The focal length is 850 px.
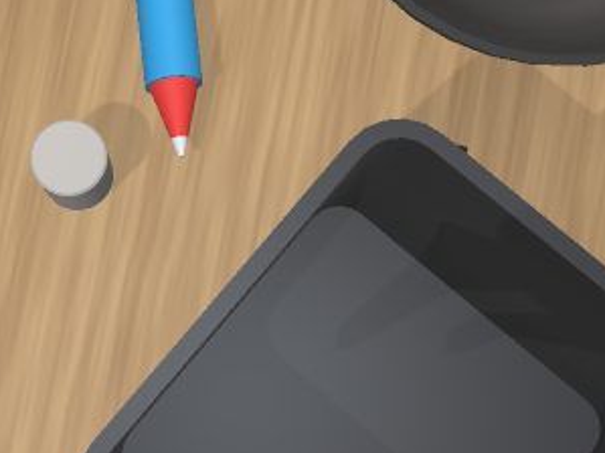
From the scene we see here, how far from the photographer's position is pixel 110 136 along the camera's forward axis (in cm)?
28.5

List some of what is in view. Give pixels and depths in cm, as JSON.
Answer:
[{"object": "cylinder", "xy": [71, 164], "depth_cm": 25.8}]

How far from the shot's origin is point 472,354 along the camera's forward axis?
28.5 centimetres

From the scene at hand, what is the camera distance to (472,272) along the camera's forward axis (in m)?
0.261

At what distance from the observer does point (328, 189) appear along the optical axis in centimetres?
20.5
